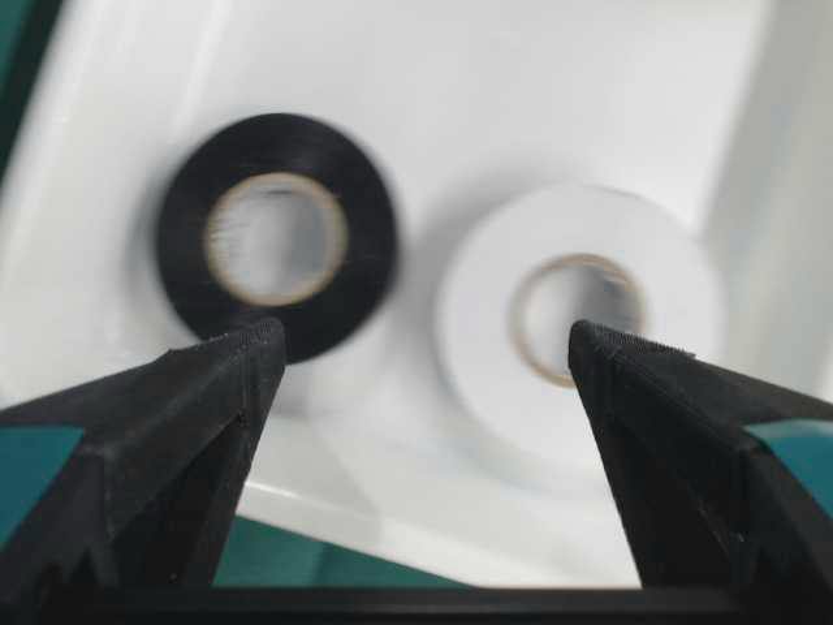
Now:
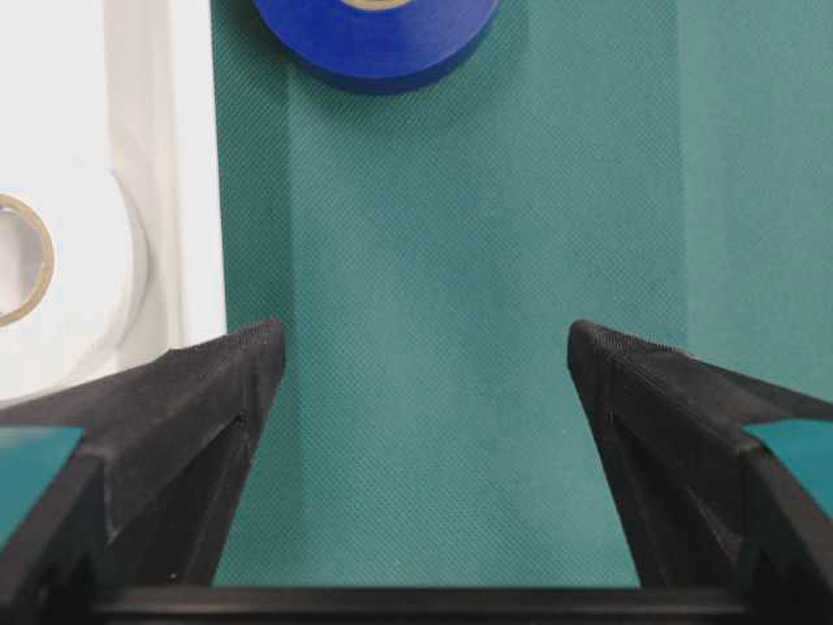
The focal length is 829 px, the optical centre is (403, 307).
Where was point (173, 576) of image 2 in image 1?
on the gripper
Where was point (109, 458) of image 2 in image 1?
on the gripper
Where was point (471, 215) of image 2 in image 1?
out of view
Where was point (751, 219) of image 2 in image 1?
out of view
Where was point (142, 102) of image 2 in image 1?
[743, 207]
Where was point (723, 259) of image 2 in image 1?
out of view
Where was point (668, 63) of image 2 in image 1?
out of view
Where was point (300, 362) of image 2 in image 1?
hidden
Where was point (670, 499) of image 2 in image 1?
on the gripper
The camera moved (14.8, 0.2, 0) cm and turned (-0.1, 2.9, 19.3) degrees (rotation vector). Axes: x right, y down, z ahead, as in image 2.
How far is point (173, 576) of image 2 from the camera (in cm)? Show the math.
Match in image 1: it moves with the camera, so can't triangulate
Depth ≈ 12.4 cm
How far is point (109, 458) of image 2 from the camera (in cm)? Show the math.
Match in image 1: it moves with the camera, so can't triangulate
Depth ≈ 9.6 cm
